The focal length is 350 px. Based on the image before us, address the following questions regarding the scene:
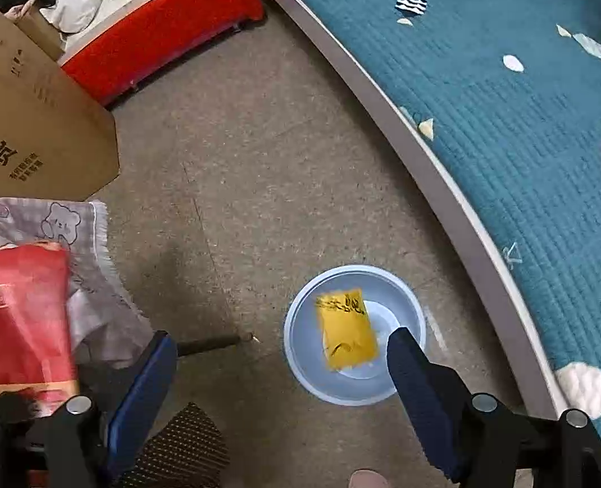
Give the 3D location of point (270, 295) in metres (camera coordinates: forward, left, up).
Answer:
(0.904, 0.078, -0.133)

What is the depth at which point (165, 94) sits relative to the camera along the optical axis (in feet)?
4.098

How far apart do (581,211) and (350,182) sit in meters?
0.638

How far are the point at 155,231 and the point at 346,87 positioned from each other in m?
0.770

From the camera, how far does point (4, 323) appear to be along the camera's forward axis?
0.107 metres

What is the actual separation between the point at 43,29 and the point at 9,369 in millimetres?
1391

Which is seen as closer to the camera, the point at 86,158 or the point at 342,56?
the point at 342,56

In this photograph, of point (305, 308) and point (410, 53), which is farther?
point (305, 308)

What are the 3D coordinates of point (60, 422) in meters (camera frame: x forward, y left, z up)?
(0.058, 0.054, -0.041)

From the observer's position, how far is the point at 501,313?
45.5 cm

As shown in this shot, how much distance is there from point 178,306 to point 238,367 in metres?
0.254

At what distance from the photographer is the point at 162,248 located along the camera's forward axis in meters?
1.026

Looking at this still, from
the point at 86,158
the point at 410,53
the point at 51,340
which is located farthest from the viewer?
the point at 86,158

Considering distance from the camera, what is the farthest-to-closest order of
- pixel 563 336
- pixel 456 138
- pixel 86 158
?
1. pixel 86 158
2. pixel 456 138
3. pixel 563 336

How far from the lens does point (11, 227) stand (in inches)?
12.88

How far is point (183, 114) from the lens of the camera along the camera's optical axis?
118.5 cm

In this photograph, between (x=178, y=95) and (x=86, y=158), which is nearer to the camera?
(x=86, y=158)

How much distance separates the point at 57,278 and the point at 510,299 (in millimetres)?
487

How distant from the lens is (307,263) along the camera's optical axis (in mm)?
908

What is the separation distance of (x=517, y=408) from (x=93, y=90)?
5.749ft

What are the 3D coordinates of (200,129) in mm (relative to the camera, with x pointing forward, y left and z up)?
(1140, 343, 399)

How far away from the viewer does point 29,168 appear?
0.924m

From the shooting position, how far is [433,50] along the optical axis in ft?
1.707
